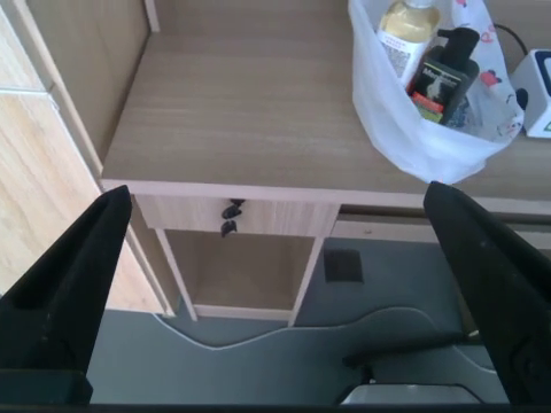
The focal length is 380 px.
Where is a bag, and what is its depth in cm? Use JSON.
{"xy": [441, 154], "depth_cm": 41.0}
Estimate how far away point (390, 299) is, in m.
1.120
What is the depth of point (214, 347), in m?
1.054
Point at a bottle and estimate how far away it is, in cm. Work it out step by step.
Location: (410, 21)
Edges: (380, 24), (426, 46)
Apparent span = sqrt((426 - 380)**2 + (46 - 24)**2) = 51 px
True span ~ 5.8 cm
Depth = focal length * true span / apparent span = 380 * 5.8 / 51 = 43.2 cm
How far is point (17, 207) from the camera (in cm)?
61.4
